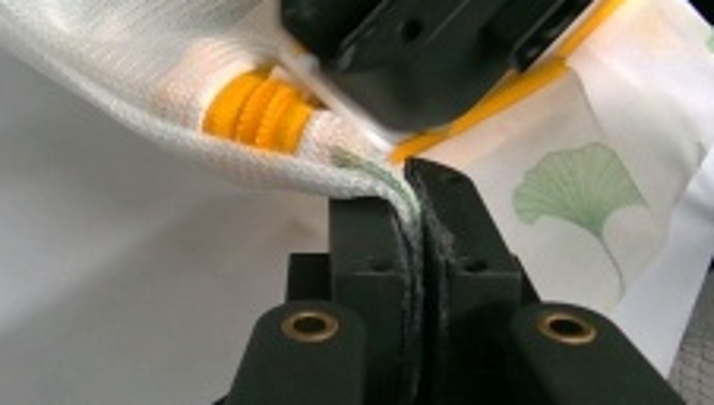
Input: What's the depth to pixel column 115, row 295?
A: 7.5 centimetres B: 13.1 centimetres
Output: B
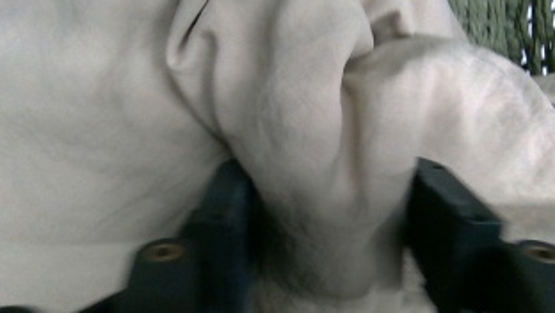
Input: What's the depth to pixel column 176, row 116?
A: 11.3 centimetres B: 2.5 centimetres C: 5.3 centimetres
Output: A
